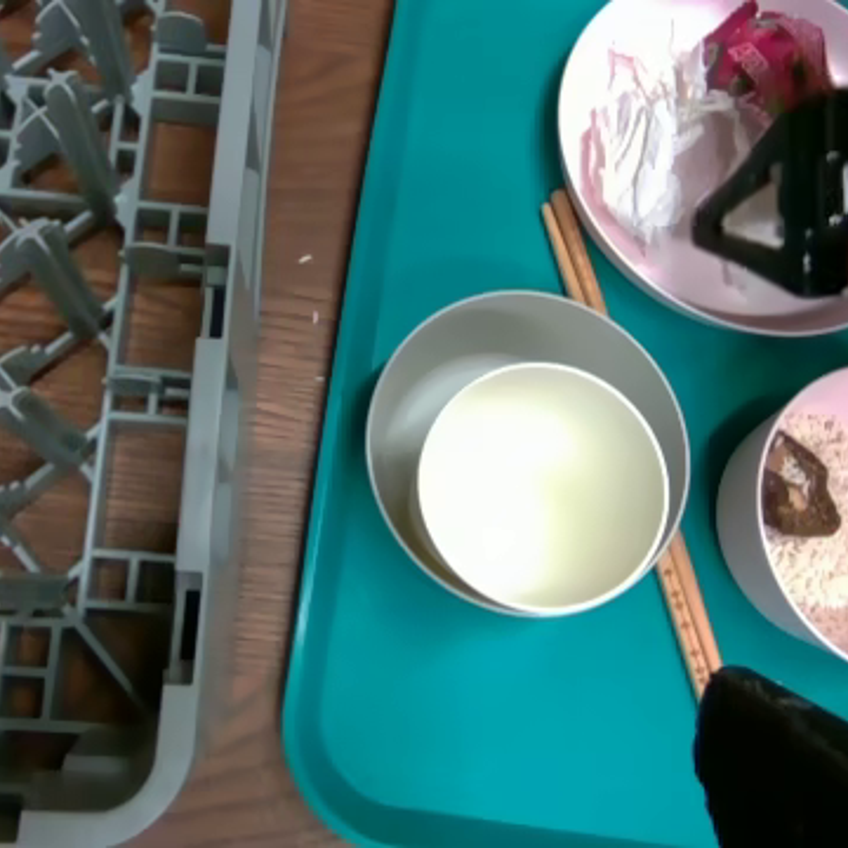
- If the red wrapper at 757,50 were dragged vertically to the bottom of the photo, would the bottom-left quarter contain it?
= no
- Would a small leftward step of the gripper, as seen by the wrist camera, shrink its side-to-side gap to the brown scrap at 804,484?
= no
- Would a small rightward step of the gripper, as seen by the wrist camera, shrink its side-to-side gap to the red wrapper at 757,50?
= yes
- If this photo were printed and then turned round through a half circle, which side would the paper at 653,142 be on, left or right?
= left
